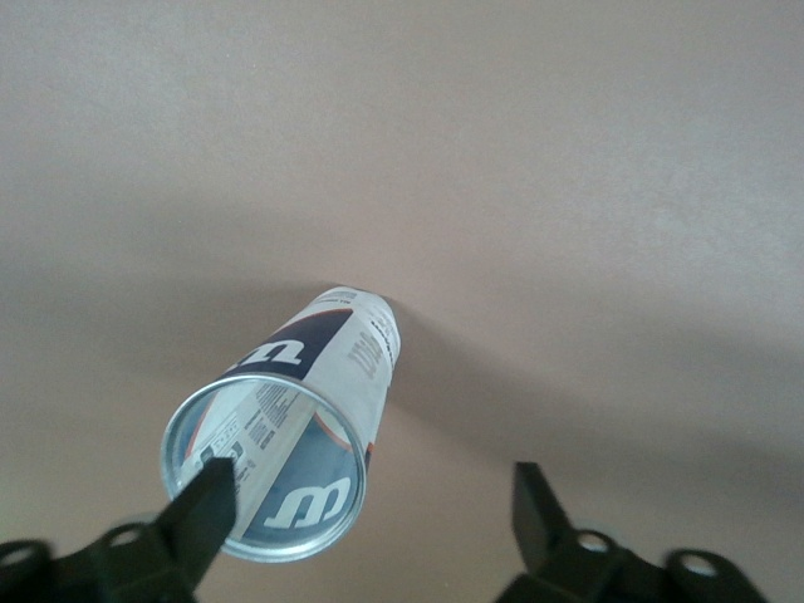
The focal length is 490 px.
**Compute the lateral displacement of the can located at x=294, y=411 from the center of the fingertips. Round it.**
Left: 2 inches.

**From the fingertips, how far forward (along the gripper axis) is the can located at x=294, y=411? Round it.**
4 inches.

